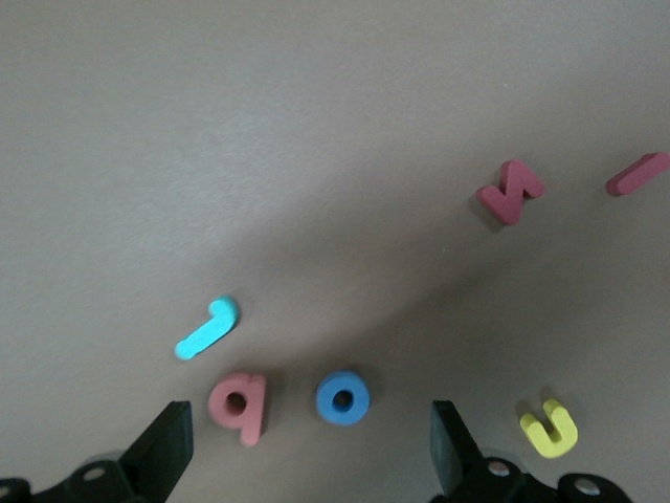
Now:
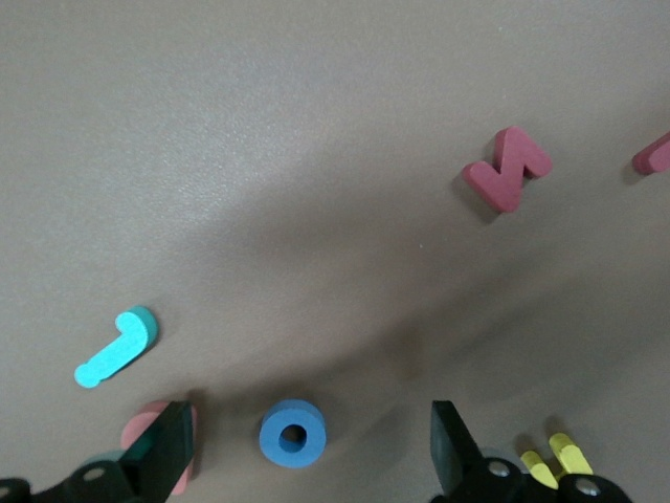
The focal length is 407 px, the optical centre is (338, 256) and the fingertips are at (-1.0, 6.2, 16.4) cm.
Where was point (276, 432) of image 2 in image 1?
[330, 396]
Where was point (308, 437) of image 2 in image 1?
[355, 400]
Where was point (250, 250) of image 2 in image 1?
[307, 251]
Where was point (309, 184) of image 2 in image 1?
[352, 199]
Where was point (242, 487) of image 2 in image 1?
[301, 441]
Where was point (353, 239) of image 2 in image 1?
[389, 243]
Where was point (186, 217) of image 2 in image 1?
[255, 225]
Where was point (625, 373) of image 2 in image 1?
[603, 351]
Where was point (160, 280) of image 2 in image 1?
[241, 275]
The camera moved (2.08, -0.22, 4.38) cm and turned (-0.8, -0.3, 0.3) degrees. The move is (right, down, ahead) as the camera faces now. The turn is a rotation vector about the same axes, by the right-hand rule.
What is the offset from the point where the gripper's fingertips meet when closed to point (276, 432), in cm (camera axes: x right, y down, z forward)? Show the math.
Same point in image 1: (330, 396)
Lens distortion: small
With the camera's turn undone = (330, 396) rotated by (0.8, 0.3, -0.3) degrees = (333, 390)
Disparity in x = 333 − 276 = 57 px
Pixels from centre = 333 − 338 = -5 px
Depth = (focal length × move right − pixels from centre × move ahead) / disparity = (407 × 2.08 − (-5) × 4.38) / 57 = (846.56 − (-21.9)) / 57 = 868.46 / 57 = 15.2 cm
Right of the camera = (x − centre x) × depth / focal length = (276 − 338) × 15.2 / 407 = -2.3 cm
Down from the camera = (y − centre y) × depth / focal length = (432 − 256) × 15.2 / 407 = 6.6 cm
From the fingertips = (right, down, depth) − fingertips = (-2.3, 6.6, 15.2) − (-1.0, 6.2, 16.4) = (-1.3, 0.4, -1.2) cm
Would the fingertips close on that exact spot? yes
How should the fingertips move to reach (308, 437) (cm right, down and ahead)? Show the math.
Same point in image 1: (355, 400)
Lens distortion: small
With the camera's turn undone = (355, 400) rotated by (0.8, 0.3, -0.3) degrees = (358, 394)
Disparity in x = 358 − 308 = 50 px
Pixels from centre = 358 − 338 = 20 px
Depth = (focal length × move right − pixels from centre × move ahead) / disparity = (407 × 2.08 − 20 × 4.38) / 50 = (846.56 − 87.6) / 50 = 758.96 / 50 = 15.2 cm
Right of the camera = (x − centre x) × depth / focal length = (308 − 338) × 15.2 / 407 = -1.1 cm
Down from the camera = (y − centre y) × depth / focal length = (437 − 256) × 15.2 / 407 = 6.8 cm
From the fingertips = (right, down, depth) − fingertips = (-1.1, 6.8, 15.2) − (-1.0, 6.2, 16.4) = (-0.1, 0.6, -1.2) cm
Would the fingertips close on that exact spot? yes
